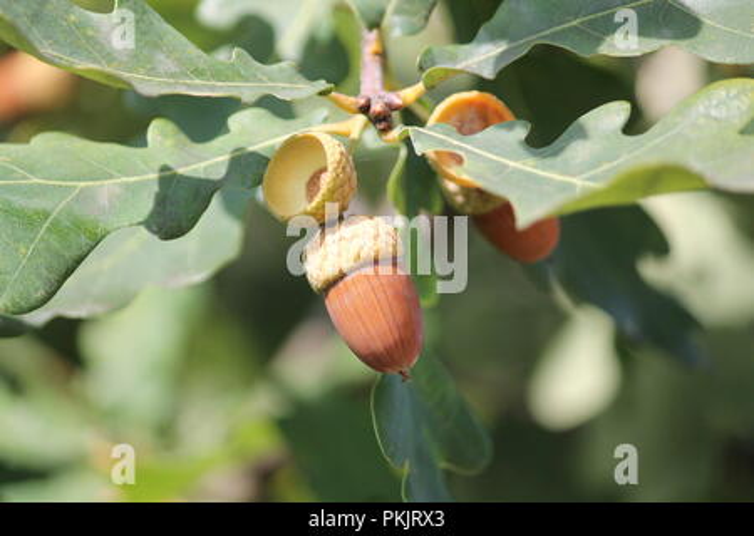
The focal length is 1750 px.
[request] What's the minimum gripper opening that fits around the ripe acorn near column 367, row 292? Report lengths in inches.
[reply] 0.6
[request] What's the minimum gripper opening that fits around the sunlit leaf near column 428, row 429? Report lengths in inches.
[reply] 1.0
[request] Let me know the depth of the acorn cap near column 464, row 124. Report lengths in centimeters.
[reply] 30.1
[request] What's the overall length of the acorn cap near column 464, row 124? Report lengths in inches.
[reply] 0.6
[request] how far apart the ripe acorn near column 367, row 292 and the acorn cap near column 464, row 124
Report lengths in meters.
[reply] 0.040
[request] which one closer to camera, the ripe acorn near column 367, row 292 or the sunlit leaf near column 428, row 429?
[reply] ripe acorn
